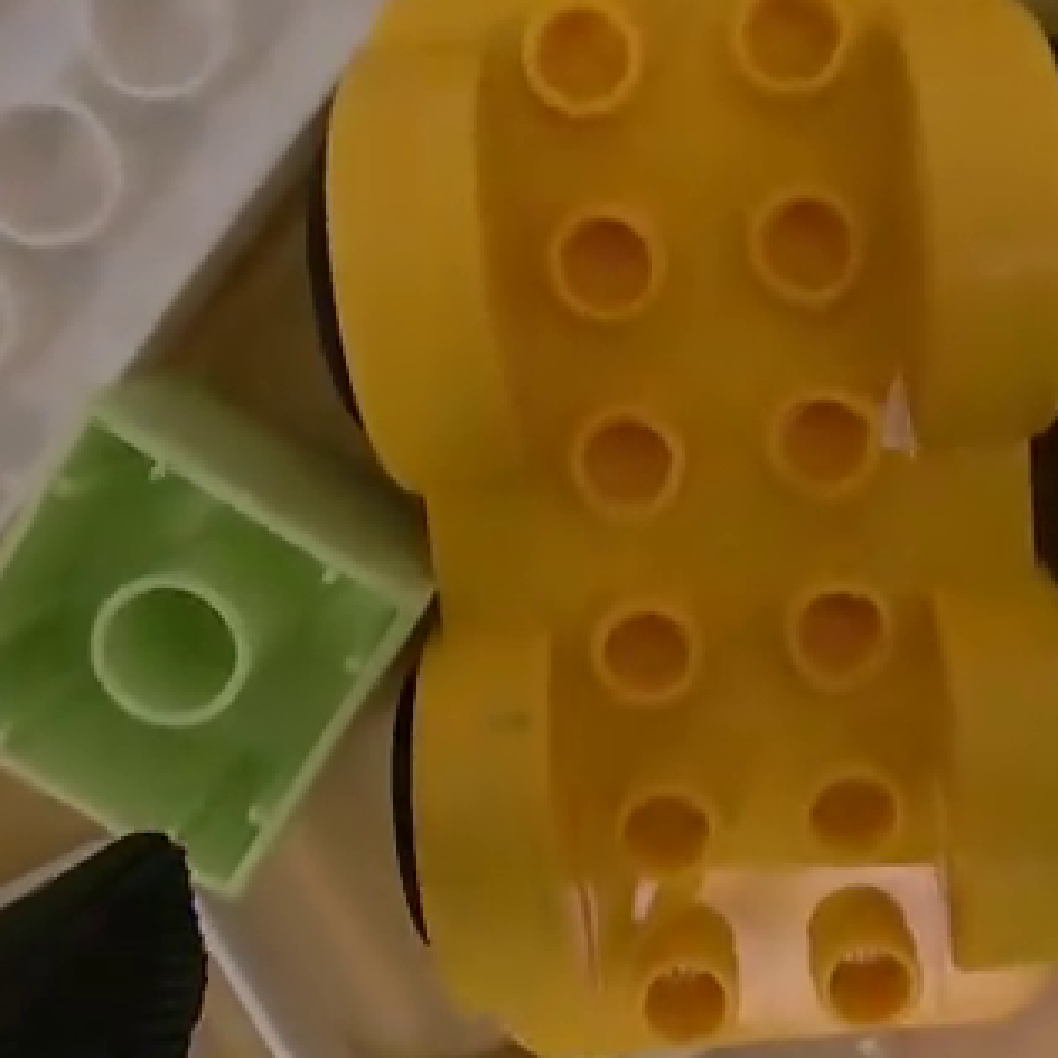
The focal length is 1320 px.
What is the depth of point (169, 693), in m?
0.114
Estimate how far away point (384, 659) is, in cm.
11.1
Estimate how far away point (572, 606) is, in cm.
11.1
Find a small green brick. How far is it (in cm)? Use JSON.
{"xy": [166, 649], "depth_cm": 11.4}
